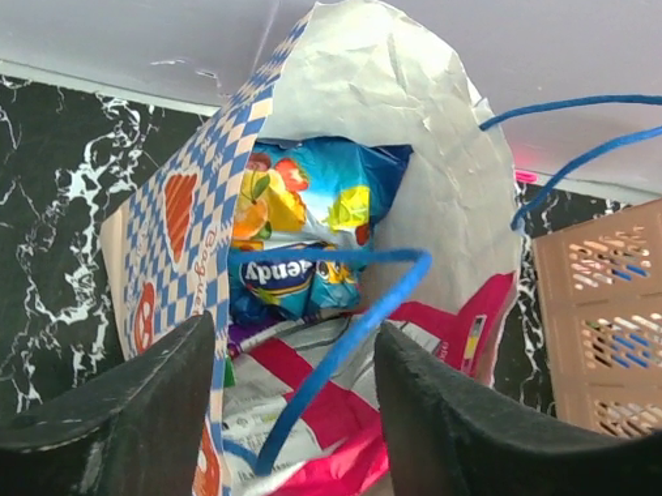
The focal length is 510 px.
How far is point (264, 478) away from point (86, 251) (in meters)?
0.310

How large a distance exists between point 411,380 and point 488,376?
0.536 ft

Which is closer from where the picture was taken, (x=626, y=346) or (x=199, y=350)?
(x=199, y=350)

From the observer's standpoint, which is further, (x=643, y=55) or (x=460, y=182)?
(x=643, y=55)

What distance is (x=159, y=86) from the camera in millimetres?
485

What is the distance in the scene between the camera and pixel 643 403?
18.62 inches

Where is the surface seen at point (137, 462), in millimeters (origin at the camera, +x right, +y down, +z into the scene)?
(-30, 33, 76)

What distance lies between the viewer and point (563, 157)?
610mm

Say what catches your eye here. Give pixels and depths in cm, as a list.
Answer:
- large red packet (328, 461): 22.1 cm
- snacks (304, 222): 37.2 cm
- blue packet (281, 278): 38.0 cm

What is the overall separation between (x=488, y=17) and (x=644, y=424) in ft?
1.249

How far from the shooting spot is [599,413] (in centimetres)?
51.9

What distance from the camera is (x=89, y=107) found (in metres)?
0.464

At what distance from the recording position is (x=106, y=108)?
18.48 inches

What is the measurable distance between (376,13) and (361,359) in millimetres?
222

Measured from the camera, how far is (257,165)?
37.2cm

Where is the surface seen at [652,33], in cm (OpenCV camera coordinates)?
(25.0, -16.7, 41.6)

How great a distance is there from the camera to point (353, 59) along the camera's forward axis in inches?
14.15
